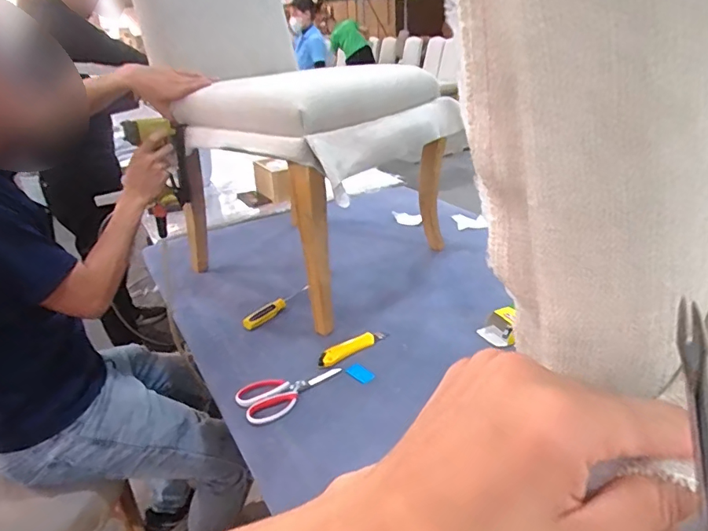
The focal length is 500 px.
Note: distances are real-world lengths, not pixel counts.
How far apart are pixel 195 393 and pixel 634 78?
1317 mm

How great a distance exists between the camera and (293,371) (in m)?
0.949

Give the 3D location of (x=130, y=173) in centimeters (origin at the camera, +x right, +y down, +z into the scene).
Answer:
(-44.9, -18.4, 99.6)

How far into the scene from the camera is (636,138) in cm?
18.2

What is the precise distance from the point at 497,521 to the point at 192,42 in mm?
1207

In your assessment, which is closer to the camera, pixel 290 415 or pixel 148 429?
pixel 290 415

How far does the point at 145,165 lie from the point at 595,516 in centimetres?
102.5

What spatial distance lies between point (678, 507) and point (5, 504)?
1.144 metres

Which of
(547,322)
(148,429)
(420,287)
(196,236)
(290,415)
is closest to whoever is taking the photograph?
(547,322)

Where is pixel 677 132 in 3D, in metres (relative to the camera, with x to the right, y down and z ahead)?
(0.118, -0.048, 0.180)

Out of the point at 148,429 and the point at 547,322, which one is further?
the point at 148,429

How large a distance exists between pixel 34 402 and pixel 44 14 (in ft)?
3.942

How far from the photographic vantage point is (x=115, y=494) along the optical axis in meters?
1.046

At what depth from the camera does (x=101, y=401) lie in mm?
993

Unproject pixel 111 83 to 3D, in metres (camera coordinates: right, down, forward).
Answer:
(-0.510, -0.382, 1.041)

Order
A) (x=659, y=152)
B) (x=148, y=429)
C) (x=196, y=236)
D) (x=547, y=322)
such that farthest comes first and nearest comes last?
1. (x=196, y=236)
2. (x=148, y=429)
3. (x=547, y=322)
4. (x=659, y=152)

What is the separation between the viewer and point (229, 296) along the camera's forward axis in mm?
1259

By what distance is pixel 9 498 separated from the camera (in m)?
0.937

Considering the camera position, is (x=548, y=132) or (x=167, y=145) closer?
(x=548, y=132)

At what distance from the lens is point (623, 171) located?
187mm

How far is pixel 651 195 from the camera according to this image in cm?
18.8

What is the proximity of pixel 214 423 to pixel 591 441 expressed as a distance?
1.037 meters

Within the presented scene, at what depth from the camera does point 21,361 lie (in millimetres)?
883
